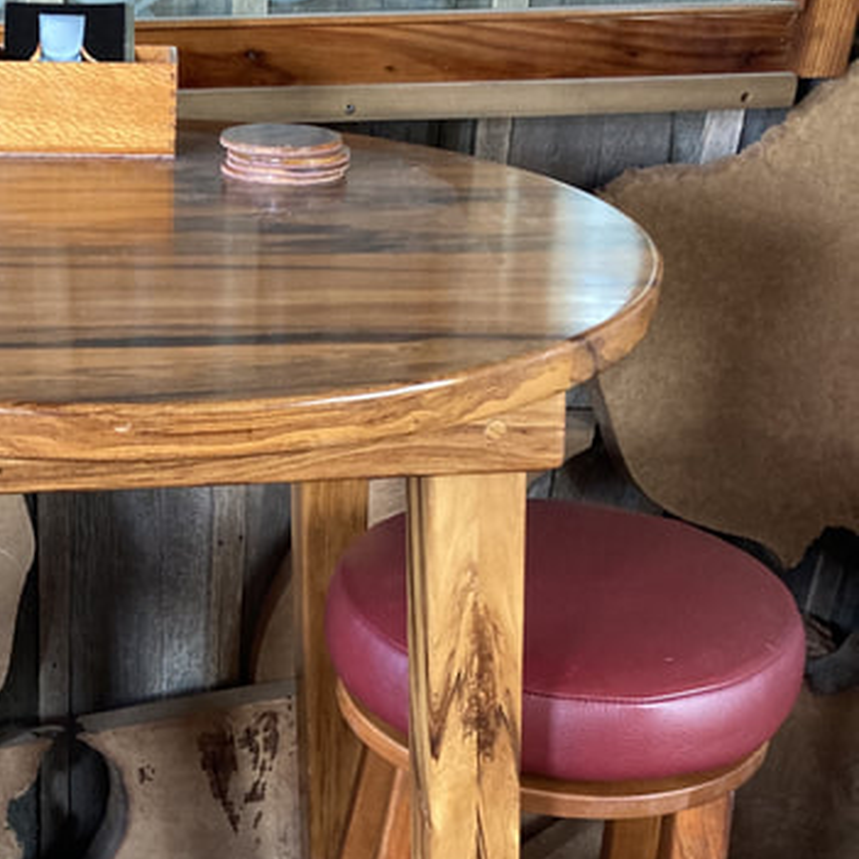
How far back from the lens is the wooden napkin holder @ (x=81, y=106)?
203.1 centimetres
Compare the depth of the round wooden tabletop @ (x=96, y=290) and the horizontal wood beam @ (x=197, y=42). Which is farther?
the horizontal wood beam
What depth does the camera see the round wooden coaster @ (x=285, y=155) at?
196.6 centimetres
